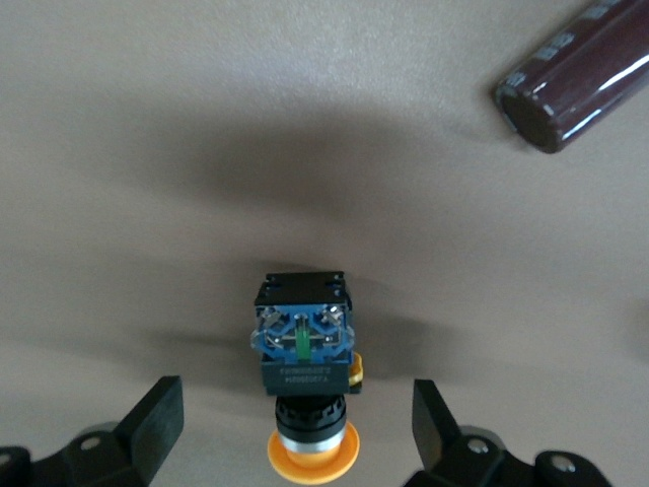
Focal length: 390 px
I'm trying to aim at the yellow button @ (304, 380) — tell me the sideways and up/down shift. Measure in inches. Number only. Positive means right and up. 0.1, 0.5
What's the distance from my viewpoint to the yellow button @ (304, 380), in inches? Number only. 5.7
